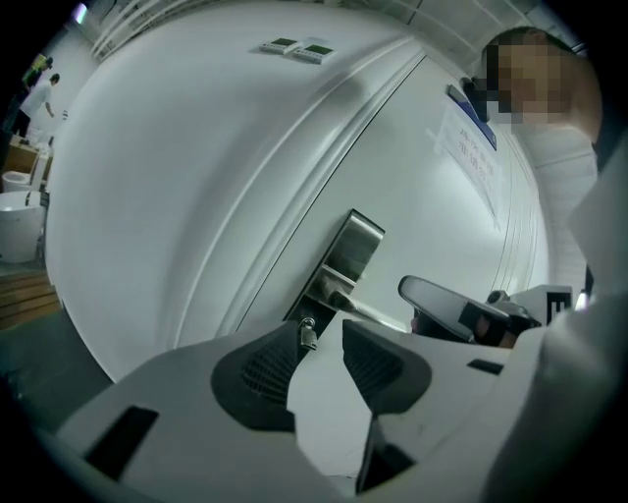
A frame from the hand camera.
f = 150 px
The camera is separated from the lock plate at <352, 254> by 0.228 metres.
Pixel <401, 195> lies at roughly 0.243 metres from the camera.
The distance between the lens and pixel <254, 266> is 0.216 metres.
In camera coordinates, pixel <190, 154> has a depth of 0.201 metres.
